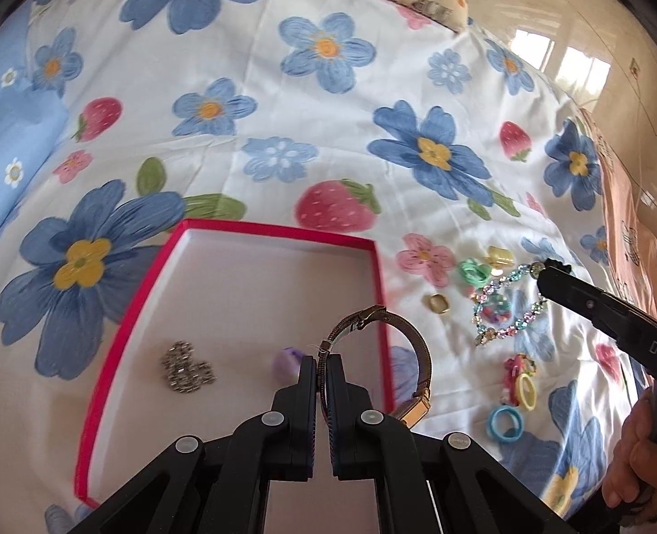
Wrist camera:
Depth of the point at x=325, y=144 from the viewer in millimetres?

442 mm

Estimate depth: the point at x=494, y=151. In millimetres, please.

560 mm

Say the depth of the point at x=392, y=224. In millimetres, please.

356 mm

